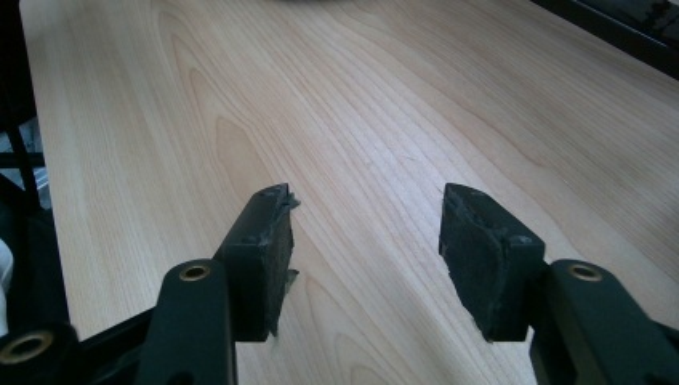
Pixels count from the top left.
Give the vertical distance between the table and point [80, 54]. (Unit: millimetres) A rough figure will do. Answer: Its height is 0 millimeters.
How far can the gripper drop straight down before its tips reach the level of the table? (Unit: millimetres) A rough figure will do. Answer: The tips are 65 millimeters up.
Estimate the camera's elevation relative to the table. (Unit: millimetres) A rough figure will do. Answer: The camera is at 169 millimeters.
